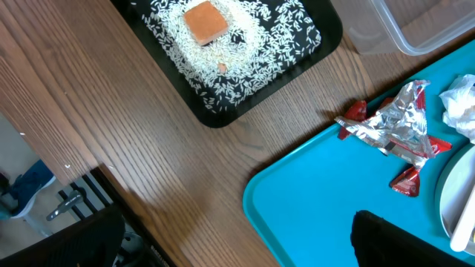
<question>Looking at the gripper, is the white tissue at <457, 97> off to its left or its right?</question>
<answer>Right</answer>
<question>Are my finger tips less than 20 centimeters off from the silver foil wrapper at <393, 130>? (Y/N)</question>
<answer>N</answer>
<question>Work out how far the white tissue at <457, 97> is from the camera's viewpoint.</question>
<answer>28.5 centimeters</answer>
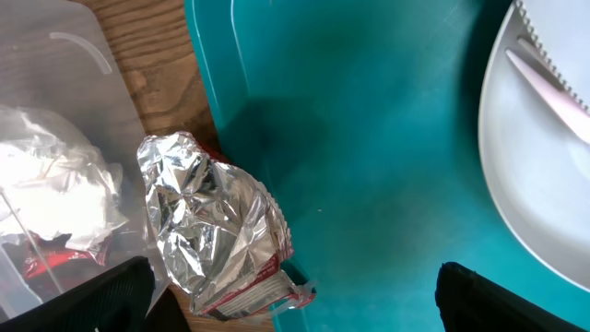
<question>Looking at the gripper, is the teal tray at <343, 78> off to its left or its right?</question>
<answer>Right</answer>
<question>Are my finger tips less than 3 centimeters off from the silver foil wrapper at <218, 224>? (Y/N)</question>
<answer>N</answer>
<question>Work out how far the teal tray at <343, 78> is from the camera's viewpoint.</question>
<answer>13.9 centimeters</answer>
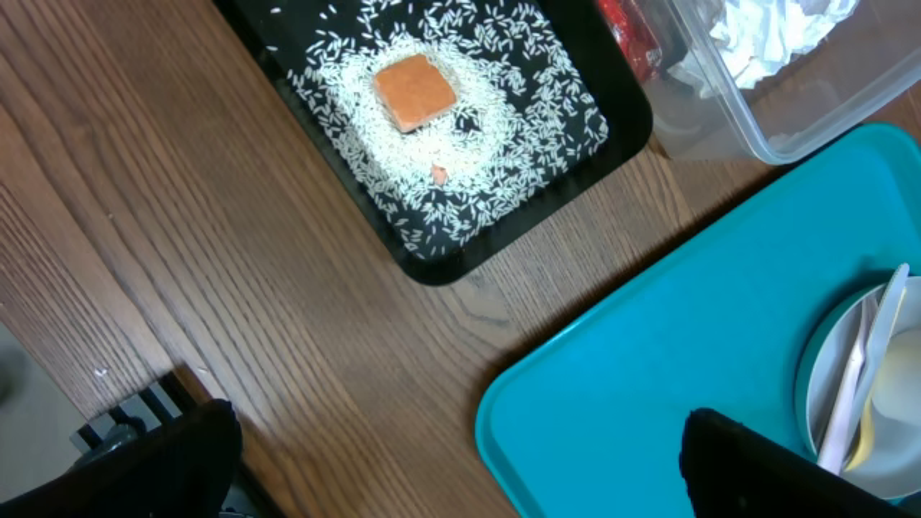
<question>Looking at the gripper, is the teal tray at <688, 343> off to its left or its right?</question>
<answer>Right</answer>
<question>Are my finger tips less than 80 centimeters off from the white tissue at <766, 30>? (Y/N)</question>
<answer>Y</answer>
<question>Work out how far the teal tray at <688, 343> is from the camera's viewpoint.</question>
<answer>35.9 centimeters</answer>
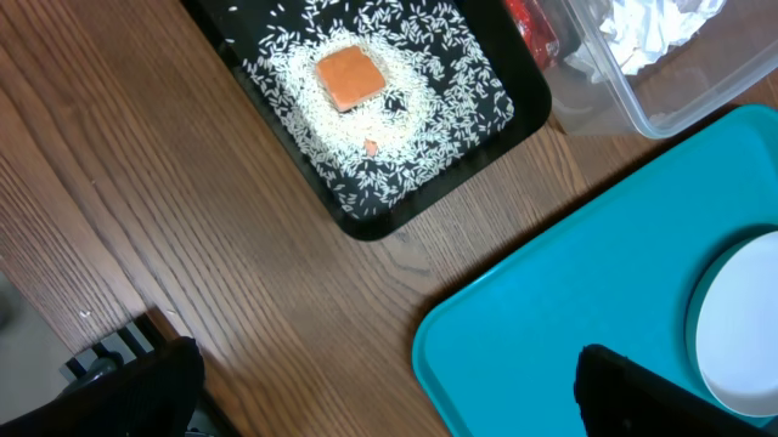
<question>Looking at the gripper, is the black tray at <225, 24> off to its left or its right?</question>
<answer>Left</answer>
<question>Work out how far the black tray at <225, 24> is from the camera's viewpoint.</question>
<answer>28.4 centimeters</answer>
